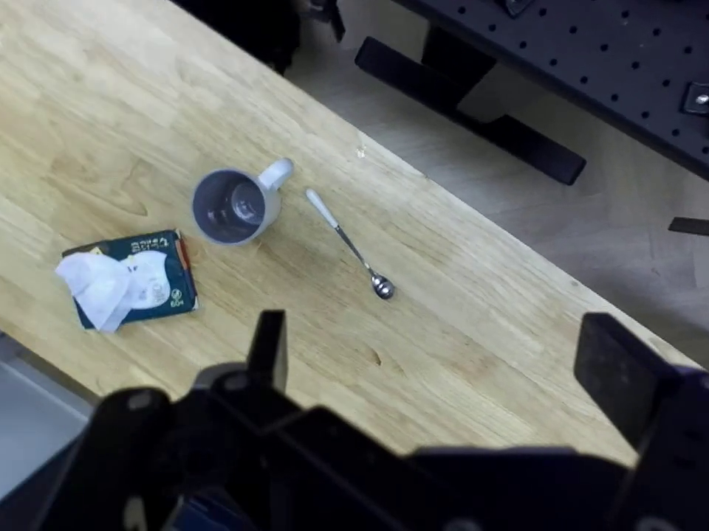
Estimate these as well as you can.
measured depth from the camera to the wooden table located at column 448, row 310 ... 71.2cm
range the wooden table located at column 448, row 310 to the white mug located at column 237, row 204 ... 30.8cm
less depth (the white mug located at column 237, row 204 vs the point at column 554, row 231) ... the white mug located at column 237, row 204
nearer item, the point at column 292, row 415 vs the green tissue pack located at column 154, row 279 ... the point at column 292, row 415
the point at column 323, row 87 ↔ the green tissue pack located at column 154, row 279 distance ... 81.8cm
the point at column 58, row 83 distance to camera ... 69.4cm
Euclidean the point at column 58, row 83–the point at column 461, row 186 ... 93.5cm
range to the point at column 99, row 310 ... 70.2cm
